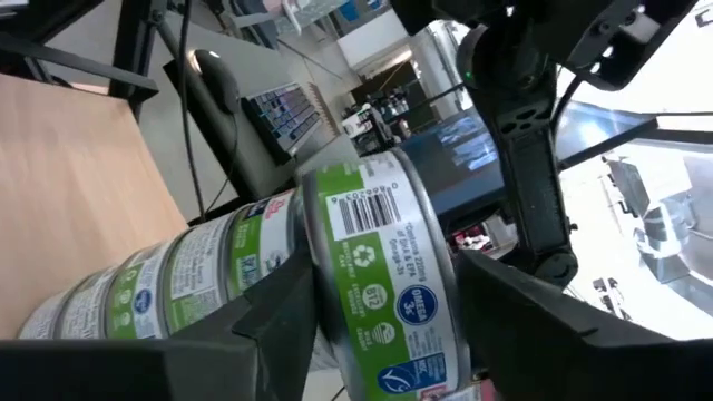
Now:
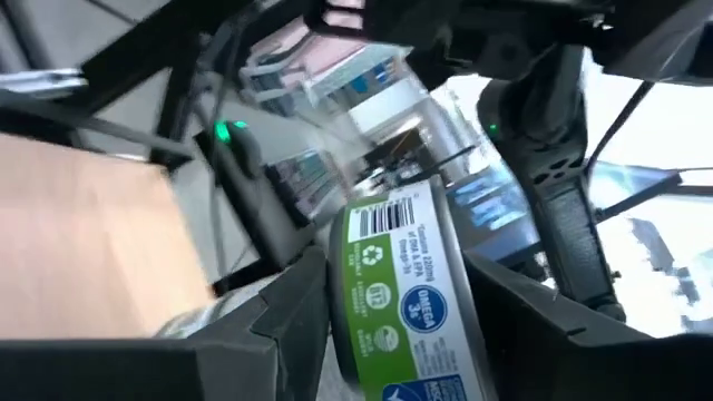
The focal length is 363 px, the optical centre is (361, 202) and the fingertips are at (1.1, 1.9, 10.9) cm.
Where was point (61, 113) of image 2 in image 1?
[7, 40]
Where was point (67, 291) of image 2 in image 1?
[28, 228]
